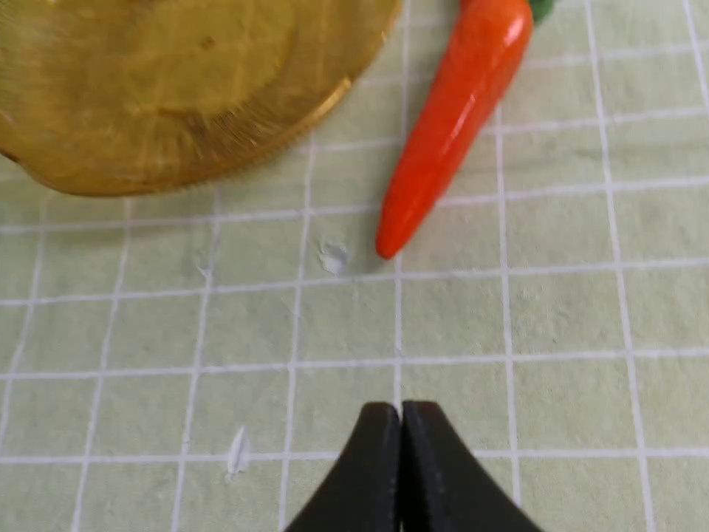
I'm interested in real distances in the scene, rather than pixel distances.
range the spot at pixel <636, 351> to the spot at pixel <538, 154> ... 4.2 inches
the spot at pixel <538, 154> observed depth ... 12.8 inches
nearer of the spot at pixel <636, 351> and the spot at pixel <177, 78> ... The spot at pixel <636, 351>
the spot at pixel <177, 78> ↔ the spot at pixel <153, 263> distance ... 4.6 inches
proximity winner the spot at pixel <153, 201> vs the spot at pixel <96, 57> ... The spot at pixel <153, 201>
